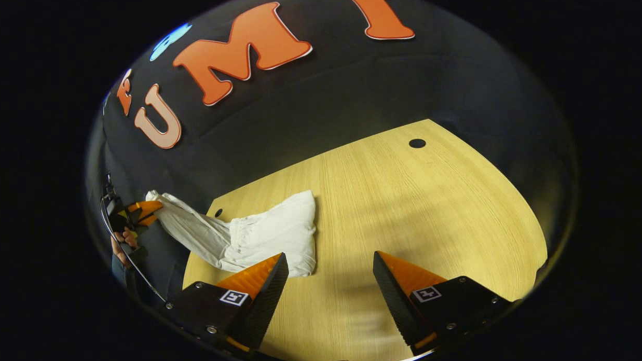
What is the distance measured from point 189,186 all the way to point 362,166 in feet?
2.416

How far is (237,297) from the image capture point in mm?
61

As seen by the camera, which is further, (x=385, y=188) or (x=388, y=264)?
(x=385, y=188)

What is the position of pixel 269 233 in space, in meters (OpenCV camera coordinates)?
(-0.121, 0.139, 0.359)

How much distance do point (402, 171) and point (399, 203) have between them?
104 millimetres

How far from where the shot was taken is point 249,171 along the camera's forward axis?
23.49 inches

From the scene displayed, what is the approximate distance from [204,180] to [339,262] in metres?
0.640

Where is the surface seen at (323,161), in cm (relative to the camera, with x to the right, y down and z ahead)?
(0.7, -7.5, 56.4)

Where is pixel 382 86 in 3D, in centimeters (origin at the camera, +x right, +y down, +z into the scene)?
(17.7, -31.4, 38.9)

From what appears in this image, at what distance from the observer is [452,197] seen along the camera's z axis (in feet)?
0.849

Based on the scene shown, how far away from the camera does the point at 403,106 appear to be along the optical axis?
44.3 cm

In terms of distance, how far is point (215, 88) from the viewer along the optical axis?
1.087 feet

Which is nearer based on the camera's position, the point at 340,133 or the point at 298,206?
the point at 298,206

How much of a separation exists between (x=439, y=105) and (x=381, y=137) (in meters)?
0.275

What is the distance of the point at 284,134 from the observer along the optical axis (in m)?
0.500

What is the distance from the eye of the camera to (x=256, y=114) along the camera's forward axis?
43.1 cm

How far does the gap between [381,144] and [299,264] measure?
440 millimetres

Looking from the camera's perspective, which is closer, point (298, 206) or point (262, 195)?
point (298, 206)

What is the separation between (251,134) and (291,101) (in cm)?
17.3

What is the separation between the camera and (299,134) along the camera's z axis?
506mm

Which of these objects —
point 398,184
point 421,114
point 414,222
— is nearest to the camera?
point 414,222

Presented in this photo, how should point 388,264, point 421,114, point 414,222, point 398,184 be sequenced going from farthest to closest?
point 421,114 > point 398,184 > point 414,222 > point 388,264

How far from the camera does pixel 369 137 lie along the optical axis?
543 millimetres
